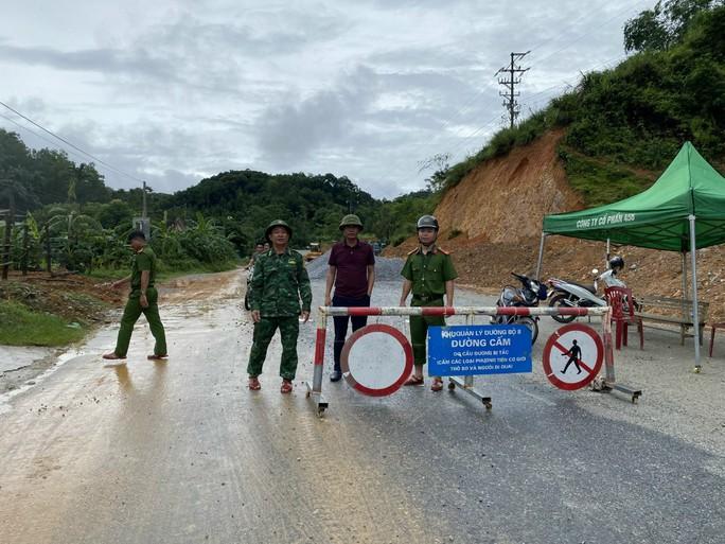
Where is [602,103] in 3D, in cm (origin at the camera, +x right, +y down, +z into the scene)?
(1217, -854, 2991)

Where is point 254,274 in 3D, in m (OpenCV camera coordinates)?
(-1.13, 0.02, 6.22)

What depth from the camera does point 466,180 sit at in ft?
123

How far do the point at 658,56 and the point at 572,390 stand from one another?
29460 mm

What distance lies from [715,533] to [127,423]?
4.44m

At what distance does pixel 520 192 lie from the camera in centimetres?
3059

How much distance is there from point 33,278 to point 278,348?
12.0 metres

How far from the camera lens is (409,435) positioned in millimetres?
4848

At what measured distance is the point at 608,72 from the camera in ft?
99.9

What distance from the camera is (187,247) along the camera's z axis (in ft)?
122

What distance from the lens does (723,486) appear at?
12.7 ft

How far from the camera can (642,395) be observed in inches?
246

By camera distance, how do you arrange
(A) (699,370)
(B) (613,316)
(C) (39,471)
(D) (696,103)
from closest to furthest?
(C) (39,471) → (A) (699,370) → (B) (613,316) → (D) (696,103)

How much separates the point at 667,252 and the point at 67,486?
18.2m

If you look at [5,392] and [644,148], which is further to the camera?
[644,148]

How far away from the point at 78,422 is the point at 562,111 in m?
30.6

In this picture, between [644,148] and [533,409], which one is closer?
[533,409]

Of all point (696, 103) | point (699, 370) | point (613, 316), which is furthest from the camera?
point (696, 103)

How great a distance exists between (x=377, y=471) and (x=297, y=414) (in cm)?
150

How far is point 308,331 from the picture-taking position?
10461 mm

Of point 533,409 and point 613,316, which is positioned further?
point 613,316

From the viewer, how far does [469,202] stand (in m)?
35.3

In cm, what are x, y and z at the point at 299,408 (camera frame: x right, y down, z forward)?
(-60, 129, 557)
